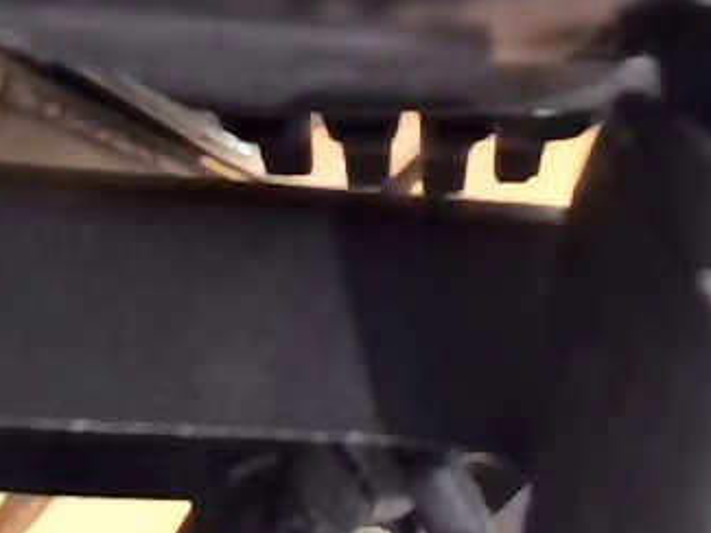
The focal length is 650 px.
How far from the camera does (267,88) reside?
0.075 metres

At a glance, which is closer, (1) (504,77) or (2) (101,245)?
(1) (504,77)

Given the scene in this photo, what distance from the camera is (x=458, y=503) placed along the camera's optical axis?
100 millimetres

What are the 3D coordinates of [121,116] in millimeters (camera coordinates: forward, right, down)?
(161, -56, -36)

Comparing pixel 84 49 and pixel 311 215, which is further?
pixel 311 215

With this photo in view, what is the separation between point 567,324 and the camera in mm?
61

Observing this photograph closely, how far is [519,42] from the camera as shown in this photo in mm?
60

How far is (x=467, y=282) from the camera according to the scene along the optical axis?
9.0cm

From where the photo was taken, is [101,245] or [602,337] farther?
[101,245]

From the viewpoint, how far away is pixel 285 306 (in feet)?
0.296

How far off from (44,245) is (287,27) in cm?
5.1

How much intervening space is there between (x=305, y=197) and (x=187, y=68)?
2.9cm

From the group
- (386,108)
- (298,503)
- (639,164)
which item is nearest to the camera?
(639,164)

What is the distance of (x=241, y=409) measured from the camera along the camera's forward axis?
0.275 ft

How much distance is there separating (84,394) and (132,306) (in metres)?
0.012

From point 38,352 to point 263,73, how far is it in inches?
1.80

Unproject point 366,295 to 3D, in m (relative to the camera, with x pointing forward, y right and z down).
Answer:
(0.091, 0.002, 0.004)

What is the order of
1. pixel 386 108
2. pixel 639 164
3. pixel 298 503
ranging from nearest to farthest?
pixel 639 164, pixel 386 108, pixel 298 503

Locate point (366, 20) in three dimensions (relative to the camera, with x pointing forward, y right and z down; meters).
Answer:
(0.059, 0.001, -0.023)

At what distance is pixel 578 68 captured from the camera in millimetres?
62

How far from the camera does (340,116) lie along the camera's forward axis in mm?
90

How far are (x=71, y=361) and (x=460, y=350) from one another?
49 mm

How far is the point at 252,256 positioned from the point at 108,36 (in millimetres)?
35
